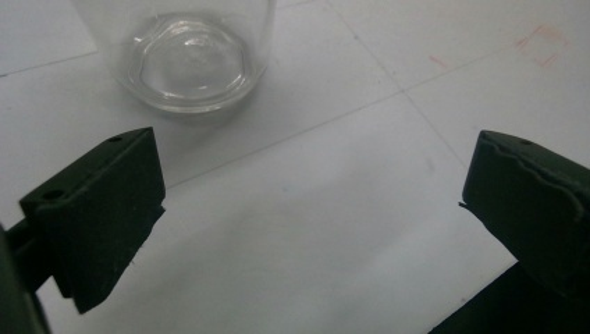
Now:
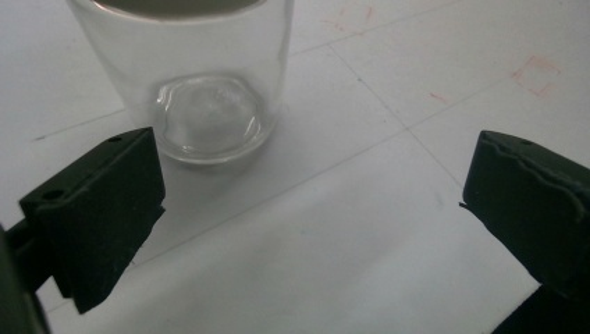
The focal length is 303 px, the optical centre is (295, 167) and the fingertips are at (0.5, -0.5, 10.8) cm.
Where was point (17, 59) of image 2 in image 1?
out of view
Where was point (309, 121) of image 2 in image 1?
[298, 76]
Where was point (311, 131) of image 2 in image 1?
[299, 86]
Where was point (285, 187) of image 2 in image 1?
[269, 142]
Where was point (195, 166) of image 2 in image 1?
[173, 114]
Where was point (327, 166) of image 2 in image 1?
[315, 123]
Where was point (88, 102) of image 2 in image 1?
[57, 40]
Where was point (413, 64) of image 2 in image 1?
[414, 25]
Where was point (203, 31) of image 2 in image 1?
out of view
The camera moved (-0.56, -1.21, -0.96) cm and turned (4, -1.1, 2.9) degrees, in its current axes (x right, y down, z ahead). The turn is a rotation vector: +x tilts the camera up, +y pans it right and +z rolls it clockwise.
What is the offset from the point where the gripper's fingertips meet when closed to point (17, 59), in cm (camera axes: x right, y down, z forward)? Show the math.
Match in image 1: out of view, so can't triangulate
Estimated depth ~ 19.3 cm
Right of the camera ~ -17.9 cm
Down from the camera ~ -7.0 cm
Offset = (right, down, depth) - fingertips = (-17.9, -7.0, 19.3) - (0.5, -0.5, 10.8) = (-18.4, -6.5, 8.5) cm
Between the fingers? no
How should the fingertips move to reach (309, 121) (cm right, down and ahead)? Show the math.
Match in image 1: (298, 76)
Lens distortion: small
Without the rotation = (298, 76) rotated by (-4, 1.1, -2.9) degrees = (300, 98)
Disparity in y = 98 - 121 = -23 px
Pixels from centre = 98 - 167 = -69 px
Depth = (focal length * move down - pixels from centre * move ahead) / disparity = (303 * (-1.21) - (-69) * (-0.96)) / (-23) = (-366.63 - 66.24) / (-23) = -432.87 / (-23) = 18.8 cm
Right of the camera = (x - centre x) * depth / focal length = (309 - 295) * 18.8 / 303 = 0.9 cm
Down from the camera = (y - centre y) * depth / focal length = (121 - 167) * 18.8 / 303 = -2.9 cm
Offset = (right, down, depth) - fingertips = (0.9, -2.9, 18.8) - (0.5, -0.5, 10.8) = (0.4, -2.4, 8.0) cm
Between the fingers? no
